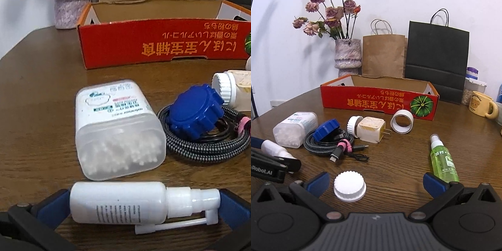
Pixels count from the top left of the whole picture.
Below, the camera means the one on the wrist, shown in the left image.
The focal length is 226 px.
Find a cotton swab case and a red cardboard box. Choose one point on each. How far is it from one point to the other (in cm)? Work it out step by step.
Cotton swab case: at (115, 127), depth ≈ 15.9 cm
Red cardboard box: at (175, 45), depth ≈ 31.6 cm
Difference in the image plane ≈ 14.5 cm
Depth difference = 31.6 - 15.9 = 15.7 cm
Total distance = sqrt(difference in the image plane^2 + depth difference^2) = sqrt(14.5^2 + 15.7^2) = 21.4 cm
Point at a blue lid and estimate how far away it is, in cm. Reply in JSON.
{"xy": [195, 112], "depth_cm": 18.1}
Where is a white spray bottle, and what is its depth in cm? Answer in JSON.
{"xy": [124, 204], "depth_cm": 13.1}
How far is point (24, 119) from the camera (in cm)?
24.3
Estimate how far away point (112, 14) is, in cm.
46.8
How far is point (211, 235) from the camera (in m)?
0.139
